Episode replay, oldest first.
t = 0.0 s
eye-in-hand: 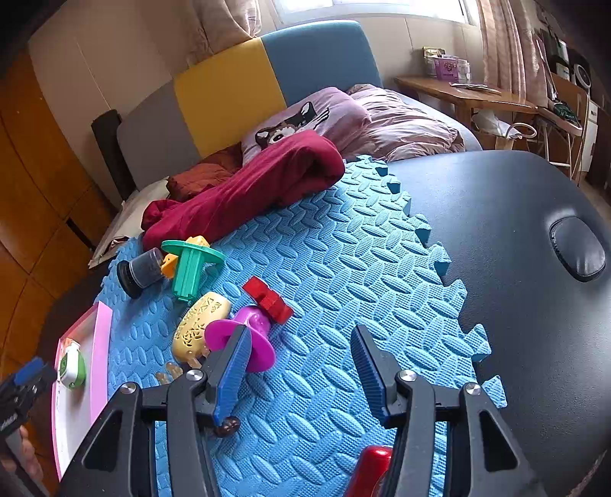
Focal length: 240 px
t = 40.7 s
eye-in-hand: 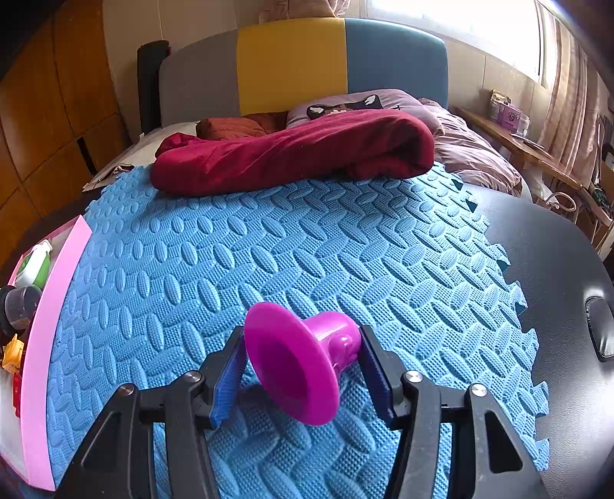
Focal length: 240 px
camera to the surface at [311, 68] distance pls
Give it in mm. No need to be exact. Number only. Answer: 562
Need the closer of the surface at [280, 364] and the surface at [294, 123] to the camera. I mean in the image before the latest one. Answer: surface at [280, 364]
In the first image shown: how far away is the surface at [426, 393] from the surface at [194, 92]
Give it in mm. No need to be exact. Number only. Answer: 992
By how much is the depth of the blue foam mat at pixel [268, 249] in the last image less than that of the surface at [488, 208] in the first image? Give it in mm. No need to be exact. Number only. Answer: 46
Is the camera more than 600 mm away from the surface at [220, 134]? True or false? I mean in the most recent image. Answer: false
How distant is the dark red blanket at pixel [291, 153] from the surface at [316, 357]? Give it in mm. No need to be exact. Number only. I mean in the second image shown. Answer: 188
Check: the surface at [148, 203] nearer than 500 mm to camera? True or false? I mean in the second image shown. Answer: true
